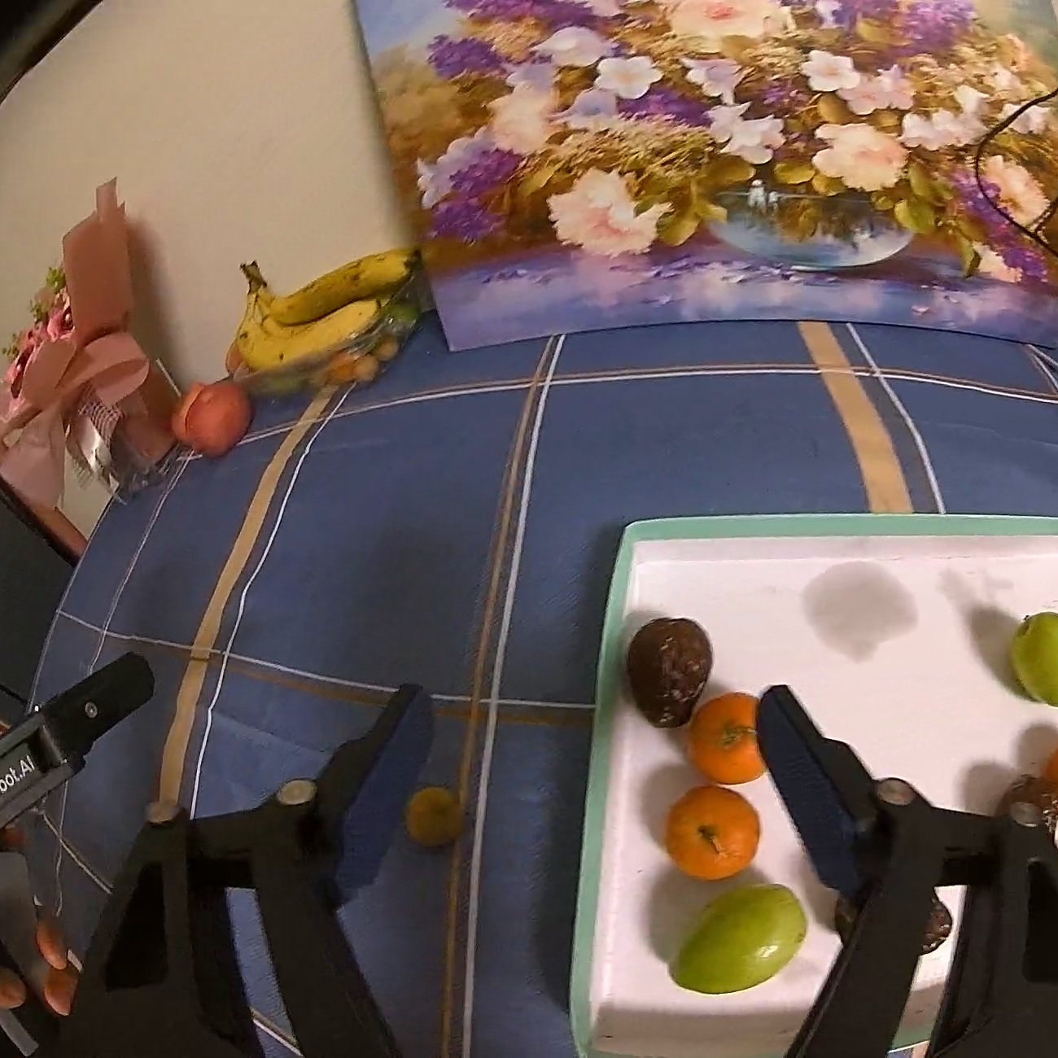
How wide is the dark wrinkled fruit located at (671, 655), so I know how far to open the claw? ~0.032 meters
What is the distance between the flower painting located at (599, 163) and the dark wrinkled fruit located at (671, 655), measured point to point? ~0.331 meters
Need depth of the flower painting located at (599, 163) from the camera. ~0.274 meters
